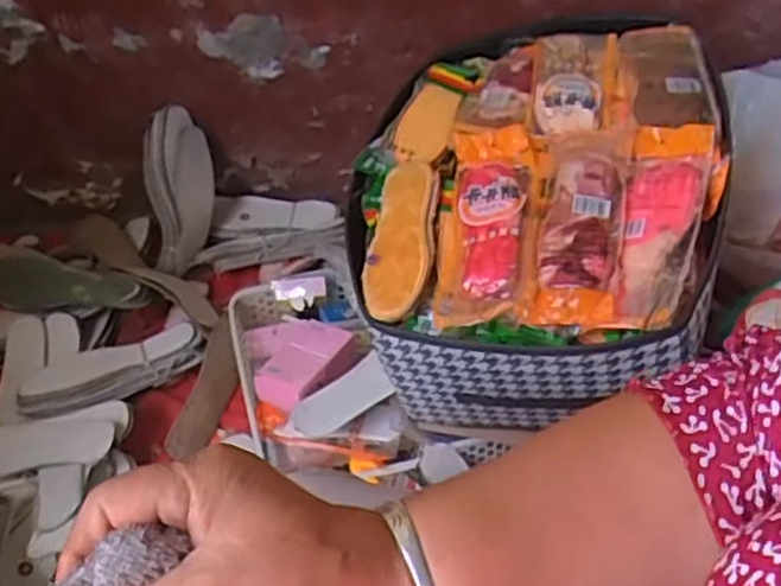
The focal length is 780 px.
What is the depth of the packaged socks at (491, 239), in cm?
72.1
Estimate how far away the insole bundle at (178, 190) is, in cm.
113.1
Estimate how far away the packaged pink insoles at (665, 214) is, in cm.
67.8
